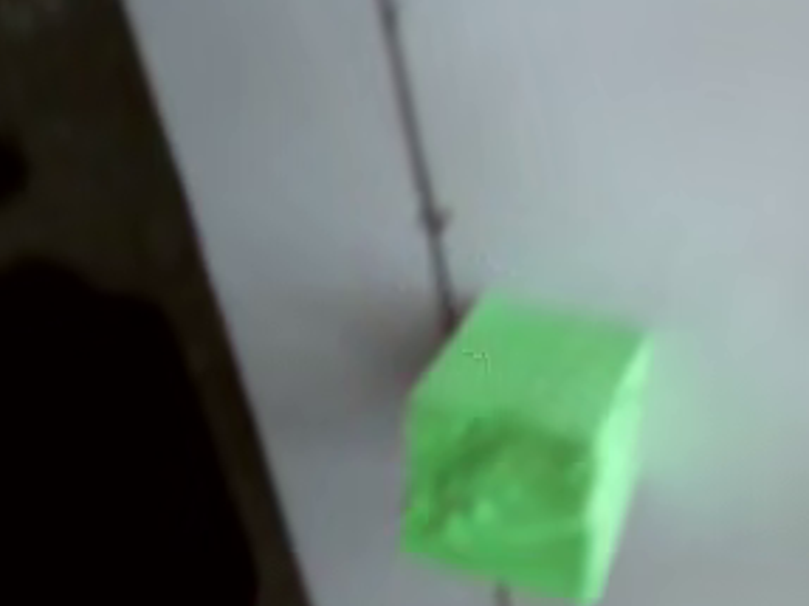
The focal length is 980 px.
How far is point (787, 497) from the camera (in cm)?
15.1
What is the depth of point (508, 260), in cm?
14.6
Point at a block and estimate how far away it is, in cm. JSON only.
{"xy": [520, 443], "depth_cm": 12.7}
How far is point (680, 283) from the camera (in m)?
0.138
